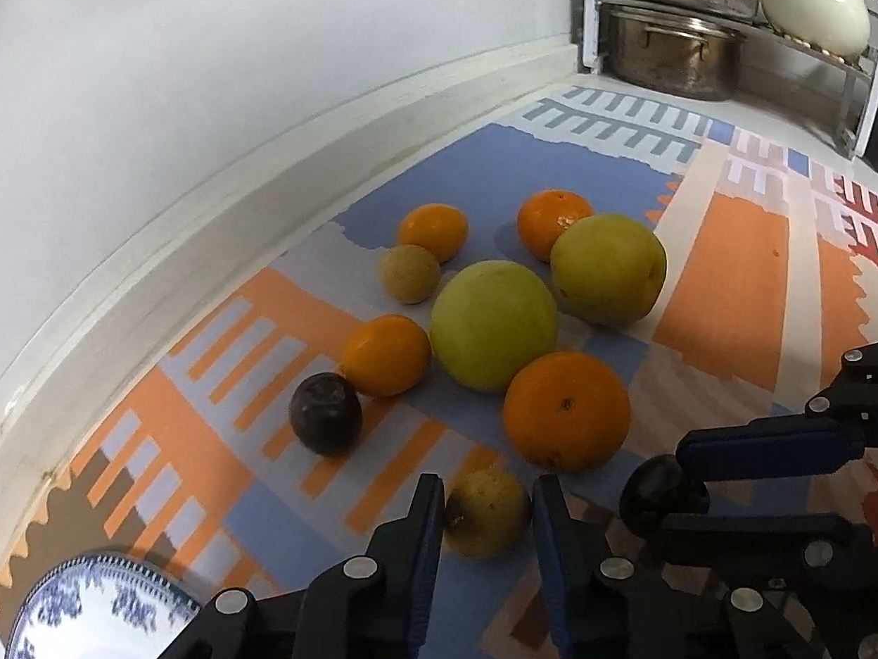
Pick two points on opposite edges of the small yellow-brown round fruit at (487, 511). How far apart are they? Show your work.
Real size ≈ 3.0 cm
Edges: (481, 560), (493, 464)
Size in the image = sqrt((493 - 481)^2 + (560 - 464)^2) = 97 px
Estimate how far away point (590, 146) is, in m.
0.314
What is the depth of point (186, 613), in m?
0.106
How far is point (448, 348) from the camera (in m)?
0.151
